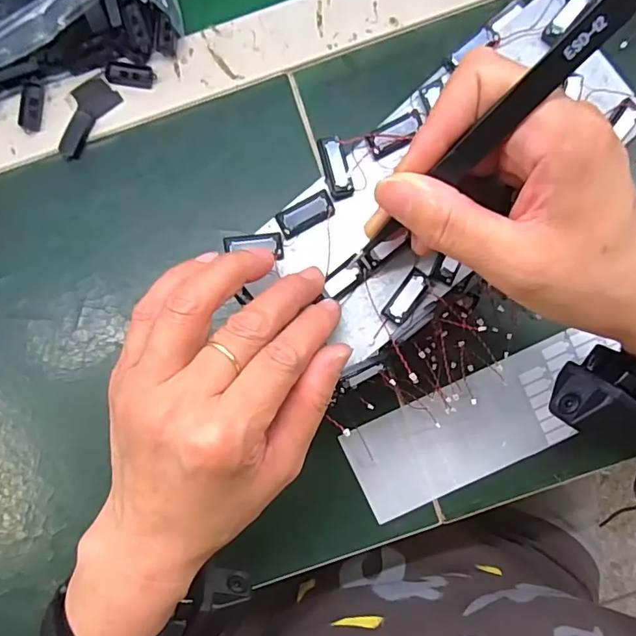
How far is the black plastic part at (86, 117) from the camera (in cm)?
31.5
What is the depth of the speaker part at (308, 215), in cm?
24.1
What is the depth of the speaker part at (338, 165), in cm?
24.0
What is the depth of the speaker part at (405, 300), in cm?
24.3
